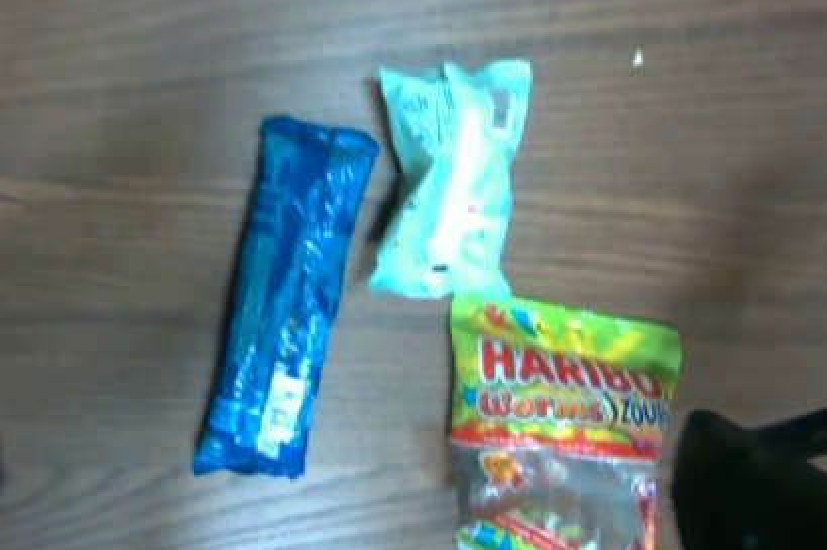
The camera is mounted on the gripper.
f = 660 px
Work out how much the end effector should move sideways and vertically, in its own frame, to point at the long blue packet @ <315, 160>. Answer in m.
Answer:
Left by 0.006 m, down by 0.051 m.
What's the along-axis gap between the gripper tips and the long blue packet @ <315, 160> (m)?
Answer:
0.243 m.
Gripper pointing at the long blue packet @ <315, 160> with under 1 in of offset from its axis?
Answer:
No.
